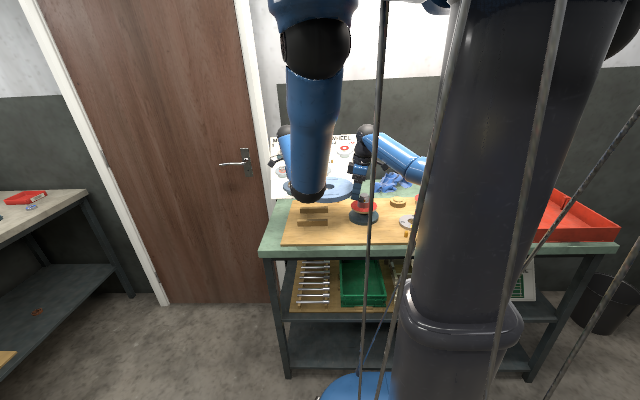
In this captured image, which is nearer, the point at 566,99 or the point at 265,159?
the point at 566,99

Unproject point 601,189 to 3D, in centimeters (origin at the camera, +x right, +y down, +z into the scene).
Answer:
(150.9, -5.6, 143.1)

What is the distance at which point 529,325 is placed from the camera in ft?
5.150

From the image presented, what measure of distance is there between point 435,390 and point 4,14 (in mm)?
2064

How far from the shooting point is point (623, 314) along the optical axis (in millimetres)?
1391

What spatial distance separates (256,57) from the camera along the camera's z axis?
3.637 feet

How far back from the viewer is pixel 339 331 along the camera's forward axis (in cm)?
148.4

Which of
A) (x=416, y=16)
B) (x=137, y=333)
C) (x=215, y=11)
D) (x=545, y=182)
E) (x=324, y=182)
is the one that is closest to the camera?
(x=545, y=182)

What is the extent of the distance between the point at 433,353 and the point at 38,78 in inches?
76.41

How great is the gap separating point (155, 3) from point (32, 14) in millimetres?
501

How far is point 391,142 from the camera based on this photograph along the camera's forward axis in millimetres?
819

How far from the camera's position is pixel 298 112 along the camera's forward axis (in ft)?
1.594

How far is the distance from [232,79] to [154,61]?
0.332 meters

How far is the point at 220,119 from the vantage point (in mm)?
1236

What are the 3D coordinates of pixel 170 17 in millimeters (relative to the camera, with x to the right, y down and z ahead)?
(-592, -722, 1057)

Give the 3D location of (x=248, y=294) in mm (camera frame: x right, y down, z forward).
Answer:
(-472, 624, 1764)

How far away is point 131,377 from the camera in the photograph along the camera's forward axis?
1415mm

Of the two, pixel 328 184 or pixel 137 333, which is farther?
pixel 137 333

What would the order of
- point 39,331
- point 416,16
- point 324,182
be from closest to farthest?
point 324,182, point 416,16, point 39,331

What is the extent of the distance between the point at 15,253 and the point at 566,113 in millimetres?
2566

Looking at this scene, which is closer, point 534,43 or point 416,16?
point 534,43

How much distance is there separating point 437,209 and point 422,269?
104mm

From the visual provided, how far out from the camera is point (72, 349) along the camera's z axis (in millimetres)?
1575
